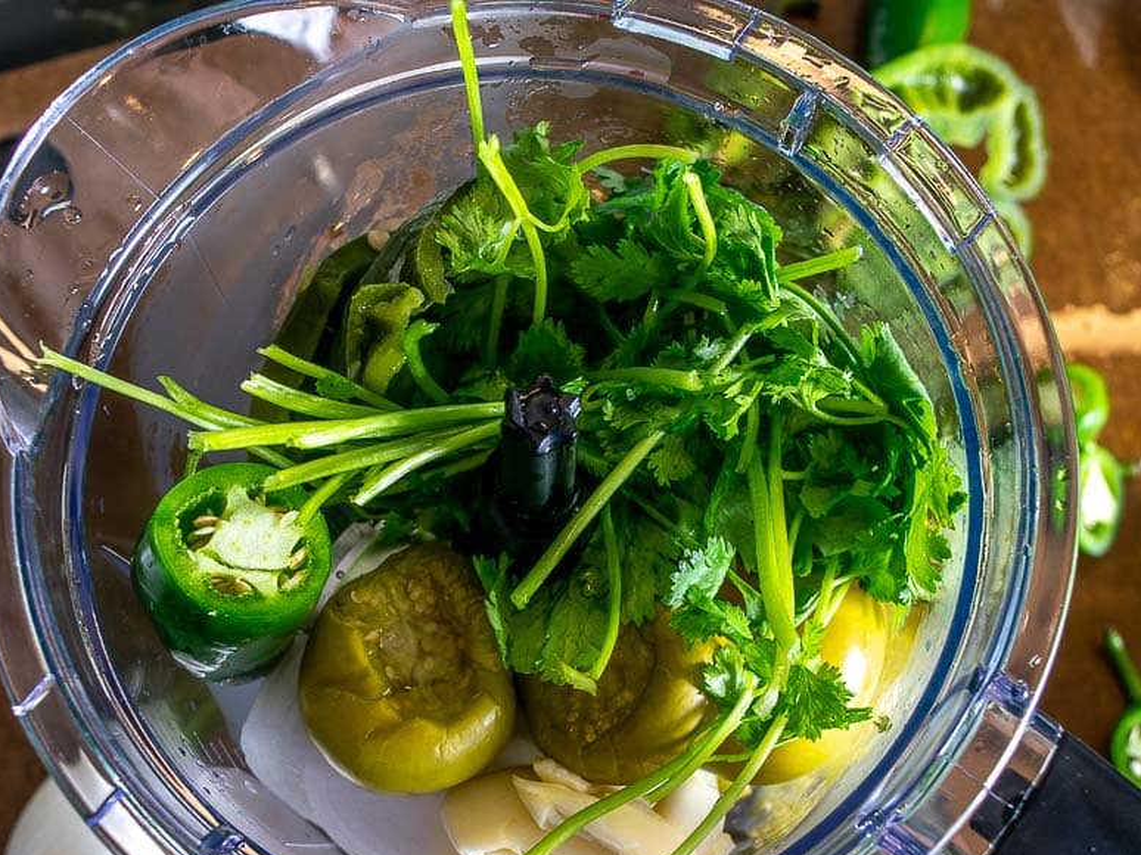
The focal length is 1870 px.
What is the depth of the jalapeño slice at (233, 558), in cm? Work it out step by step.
Edge pixels: (231, 462), (231, 680)
True size ~ 3.6 cm
Apparent size = 680 - 462 = 218 px
Depth = focal length * true size / apparent size = 1870 * 3.6 / 218 = 30.9 cm
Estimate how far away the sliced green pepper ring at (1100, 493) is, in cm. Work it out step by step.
Edge pixels: (1098, 444), (1095, 558)
True size ~ 2.6 cm
Apparent size = sqrt((1098 - 1095)**2 + (558 - 444)**2) = 114 px
Depth = focal length * true size / apparent size = 1870 * 2.6 / 114 = 42.6 cm
